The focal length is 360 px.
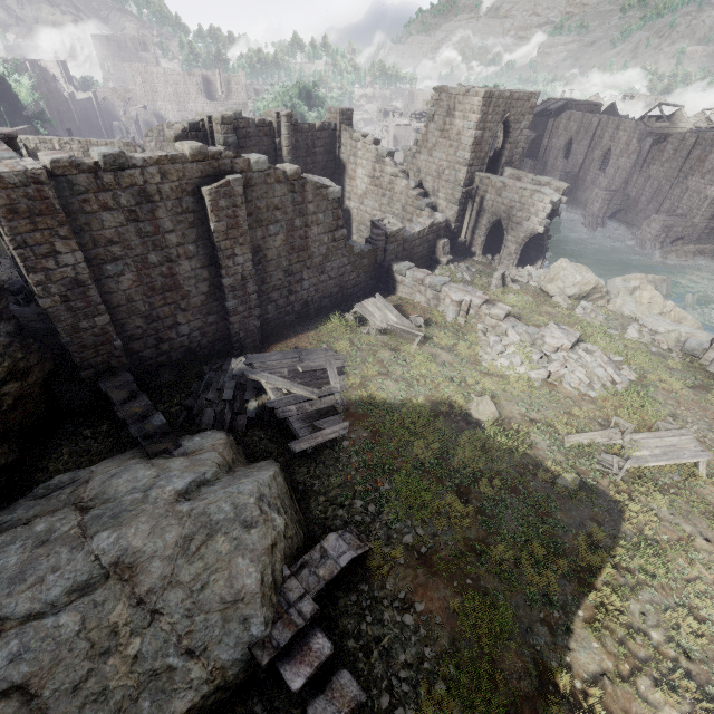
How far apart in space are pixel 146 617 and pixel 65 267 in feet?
28.7

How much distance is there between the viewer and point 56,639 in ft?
19.5

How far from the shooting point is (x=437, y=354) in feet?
50.6

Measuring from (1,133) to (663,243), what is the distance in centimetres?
4922

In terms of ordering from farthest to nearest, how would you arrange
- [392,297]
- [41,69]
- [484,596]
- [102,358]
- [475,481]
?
1. [41,69]
2. [392,297]
3. [102,358]
4. [475,481]
5. [484,596]

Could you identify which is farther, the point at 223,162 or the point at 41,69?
the point at 41,69

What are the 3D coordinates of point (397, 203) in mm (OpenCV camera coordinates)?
(2689, -10131, 23578)

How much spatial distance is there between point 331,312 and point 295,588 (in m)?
13.2

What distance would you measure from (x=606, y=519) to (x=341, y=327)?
11830 mm

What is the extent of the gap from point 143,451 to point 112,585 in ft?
12.1

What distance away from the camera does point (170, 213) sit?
11047mm

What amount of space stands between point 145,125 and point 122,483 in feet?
257

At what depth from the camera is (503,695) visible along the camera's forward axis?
649 cm

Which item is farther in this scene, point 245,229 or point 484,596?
point 245,229

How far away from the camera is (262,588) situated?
6.77 meters

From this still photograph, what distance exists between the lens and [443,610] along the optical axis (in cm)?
757

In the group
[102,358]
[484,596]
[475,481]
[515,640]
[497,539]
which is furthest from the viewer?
[102,358]

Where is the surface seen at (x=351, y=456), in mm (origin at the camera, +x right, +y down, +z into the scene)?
(-152, 3033, 10844)

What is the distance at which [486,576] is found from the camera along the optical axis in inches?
320

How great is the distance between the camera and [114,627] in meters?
6.14

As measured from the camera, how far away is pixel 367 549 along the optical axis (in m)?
8.23

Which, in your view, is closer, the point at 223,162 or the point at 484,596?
the point at 484,596

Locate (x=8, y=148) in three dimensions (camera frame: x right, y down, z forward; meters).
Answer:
(-9.31, -5.55, 9.53)
